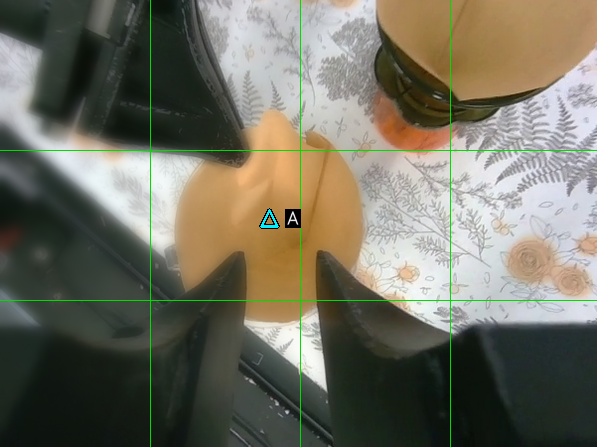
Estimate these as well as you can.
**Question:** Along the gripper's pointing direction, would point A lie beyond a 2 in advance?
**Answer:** Yes.

